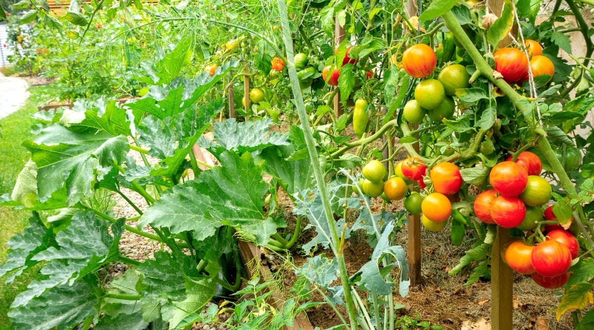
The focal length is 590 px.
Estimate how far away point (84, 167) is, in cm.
137.8
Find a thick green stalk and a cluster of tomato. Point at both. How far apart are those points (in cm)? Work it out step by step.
Thick green stalk: pixel (521, 108), depth ≈ 89.1 cm
Cluster of tomato: pixel (526, 215), depth ≈ 93.3 cm
Offset in the image plane ≈ 16.7 cm
Depth offset = 93.3 - 89.1 = 4.2 cm
Total distance = √(offset in the image plane² + depth offset²) = √(16.7² + 4.2²) = 17.2 cm
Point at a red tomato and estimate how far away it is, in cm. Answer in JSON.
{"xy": [550, 258], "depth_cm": 87.8}
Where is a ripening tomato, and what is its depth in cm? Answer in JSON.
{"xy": [508, 178], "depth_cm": 88.8}
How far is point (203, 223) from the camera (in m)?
1.38
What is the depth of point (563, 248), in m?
0.88
